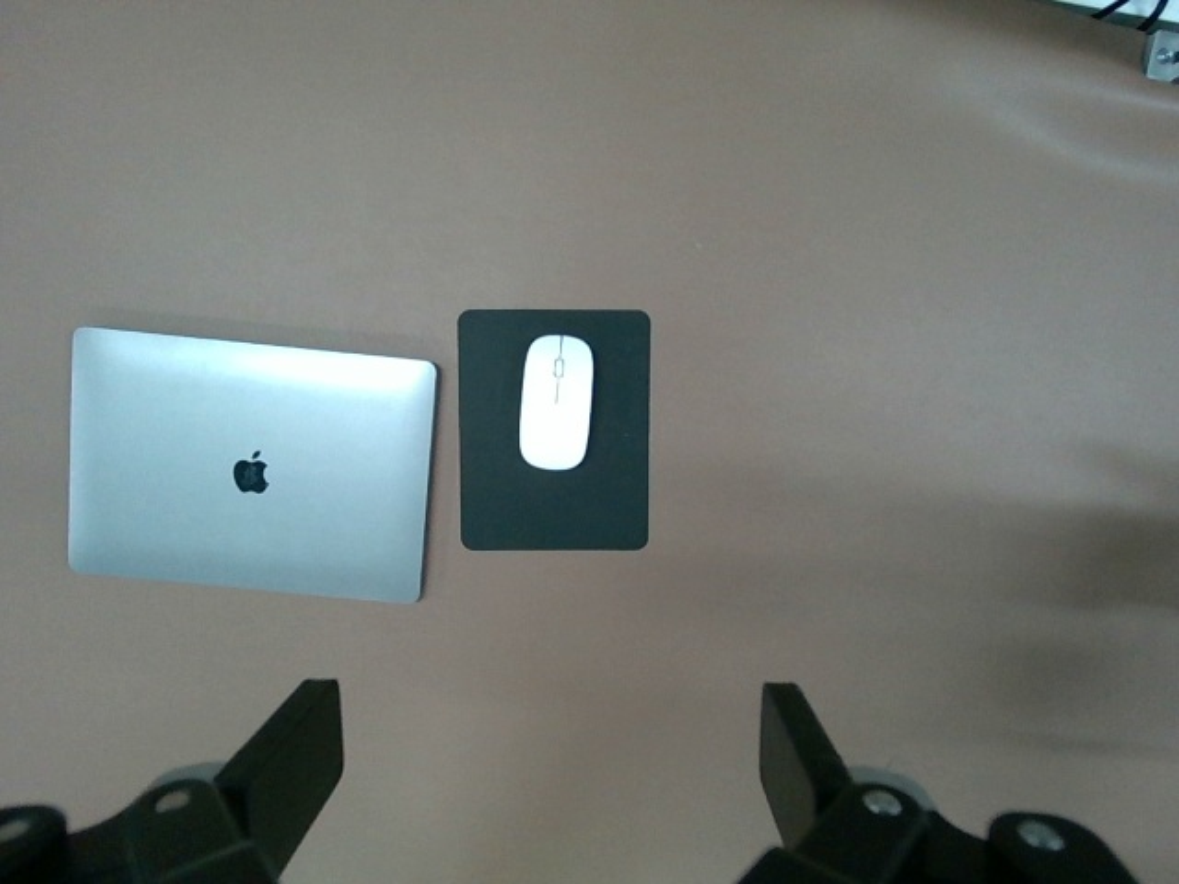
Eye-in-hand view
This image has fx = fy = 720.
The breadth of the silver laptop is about two hundred twelve millimetres.
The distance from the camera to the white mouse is five hundred ninety-nine millimetres.
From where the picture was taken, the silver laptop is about six hundred nine millimetres away.
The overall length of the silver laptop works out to three hundred seven millimetres.
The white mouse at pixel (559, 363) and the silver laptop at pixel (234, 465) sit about two hundred ninety-one millimetres from each other.
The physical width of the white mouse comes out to fifty-nine millimetres.
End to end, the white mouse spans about one hundred twelve millimetres.
